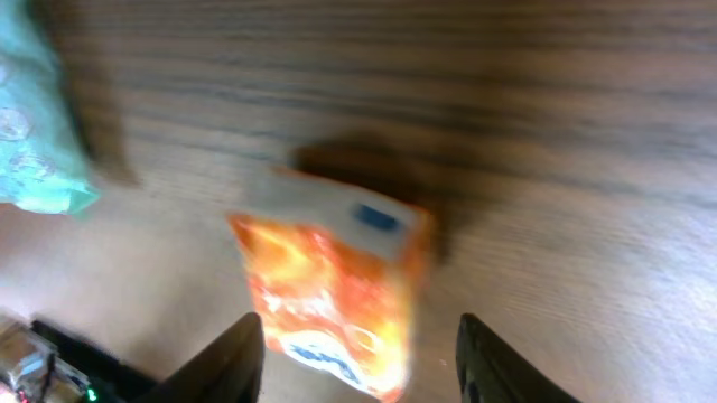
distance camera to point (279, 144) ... 111 mm
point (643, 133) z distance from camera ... 67 mm
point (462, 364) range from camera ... 88 mm
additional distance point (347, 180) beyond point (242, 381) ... 26 mm
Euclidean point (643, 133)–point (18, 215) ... 376 mm
